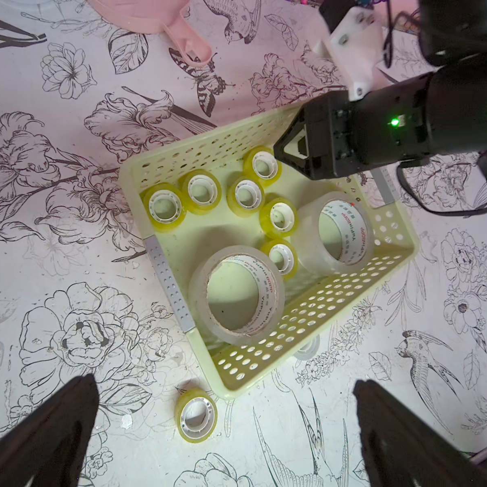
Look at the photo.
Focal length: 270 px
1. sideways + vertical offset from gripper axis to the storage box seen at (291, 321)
right: 7 cm, down: 12 cm
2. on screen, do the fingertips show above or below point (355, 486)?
above
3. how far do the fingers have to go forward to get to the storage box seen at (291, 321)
17 cm
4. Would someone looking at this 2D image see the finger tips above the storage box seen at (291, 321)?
no
